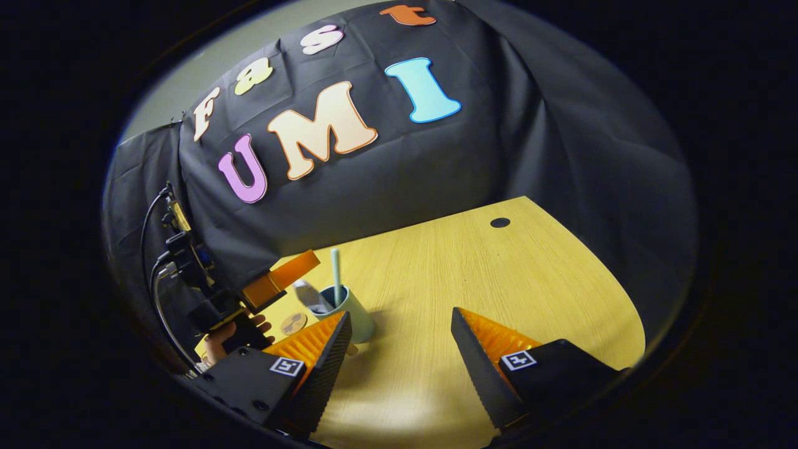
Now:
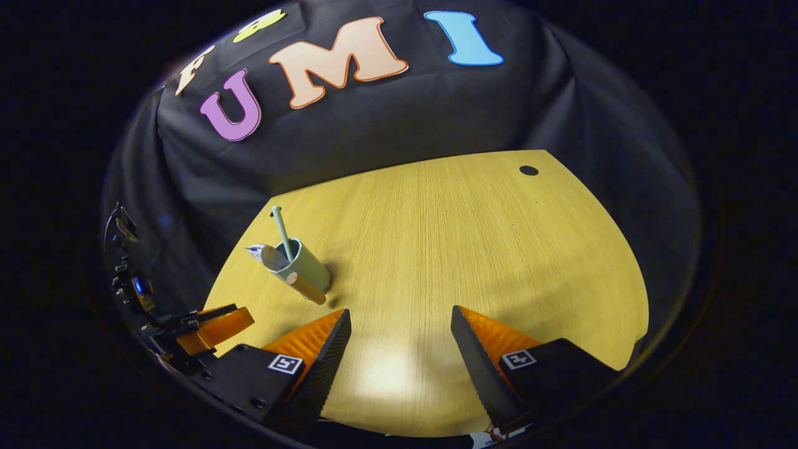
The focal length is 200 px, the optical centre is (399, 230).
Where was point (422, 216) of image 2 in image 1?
[383, 278]
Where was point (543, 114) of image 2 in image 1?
[517, 154]
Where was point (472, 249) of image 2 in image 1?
[414, 308]
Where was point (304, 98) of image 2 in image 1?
[298, 170]
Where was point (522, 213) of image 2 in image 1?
[480, 268]
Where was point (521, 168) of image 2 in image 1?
[492, 222]
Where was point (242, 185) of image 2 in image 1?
[256, 243]
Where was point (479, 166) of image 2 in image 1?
[452, 225]
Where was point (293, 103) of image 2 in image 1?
[290, 175]
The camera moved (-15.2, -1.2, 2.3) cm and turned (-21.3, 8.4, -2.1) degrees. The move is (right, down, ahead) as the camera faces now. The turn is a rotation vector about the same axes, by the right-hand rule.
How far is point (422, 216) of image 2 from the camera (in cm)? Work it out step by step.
In image 1: (383, 278)
Lens distortion: too large to triangulate
Depth by eye ≈ 42.2 cm
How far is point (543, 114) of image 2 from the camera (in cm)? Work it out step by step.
In image 1: (517, 154)
Lens distortion: too large to triangulate
Depth by eye ≈ 41.5 cm
